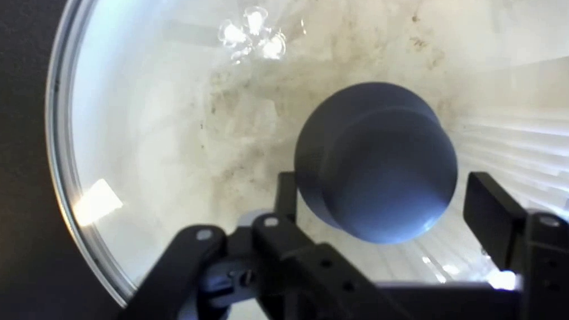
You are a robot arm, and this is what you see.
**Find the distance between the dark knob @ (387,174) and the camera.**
Roughly 148 mm.

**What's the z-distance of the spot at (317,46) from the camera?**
Roughly 247 mm.

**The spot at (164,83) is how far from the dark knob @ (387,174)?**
Roughly 153 mm.

